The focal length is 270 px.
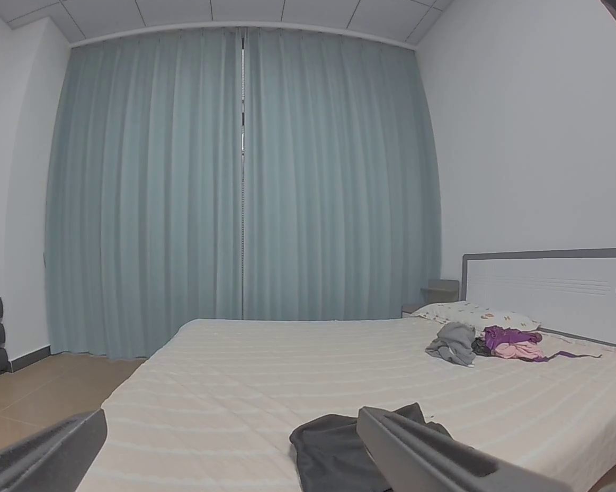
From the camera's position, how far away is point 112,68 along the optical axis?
1.81m

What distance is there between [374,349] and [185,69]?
2.45 m

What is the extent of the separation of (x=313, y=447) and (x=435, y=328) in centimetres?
135.2

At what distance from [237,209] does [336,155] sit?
898mm

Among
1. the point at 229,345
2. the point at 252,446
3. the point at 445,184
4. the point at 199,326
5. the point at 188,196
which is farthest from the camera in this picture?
the point at 445,184

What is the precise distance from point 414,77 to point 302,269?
216.9 centimetres

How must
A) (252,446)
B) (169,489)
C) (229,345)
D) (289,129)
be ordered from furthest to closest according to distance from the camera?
(289,129) → (229,345) → (252,446) → (169,489)

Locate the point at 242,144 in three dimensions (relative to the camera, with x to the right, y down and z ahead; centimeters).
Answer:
(-46.6, -78.7, 201.8)

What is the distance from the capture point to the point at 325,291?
6.867ft

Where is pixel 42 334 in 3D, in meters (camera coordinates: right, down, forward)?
(-2.064, 0.662, 1.431)

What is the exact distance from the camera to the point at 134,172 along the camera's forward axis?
1.80 meters

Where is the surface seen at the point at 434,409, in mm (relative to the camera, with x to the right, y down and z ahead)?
(329, 379, 594)

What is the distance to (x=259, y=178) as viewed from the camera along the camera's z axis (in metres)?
2.02

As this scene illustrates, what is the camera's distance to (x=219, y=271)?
6.220ft

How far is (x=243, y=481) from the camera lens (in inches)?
12.30

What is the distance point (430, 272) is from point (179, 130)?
7.725ft

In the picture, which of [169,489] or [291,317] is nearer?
[169,489]

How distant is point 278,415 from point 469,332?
88.7 centimetres

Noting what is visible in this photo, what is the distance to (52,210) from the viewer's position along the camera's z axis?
5.222ft

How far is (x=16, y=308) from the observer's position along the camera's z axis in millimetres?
1193

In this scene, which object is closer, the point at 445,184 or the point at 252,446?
the point at 252,446

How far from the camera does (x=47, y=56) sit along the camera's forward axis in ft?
4.59

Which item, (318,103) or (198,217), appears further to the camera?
(318,103)
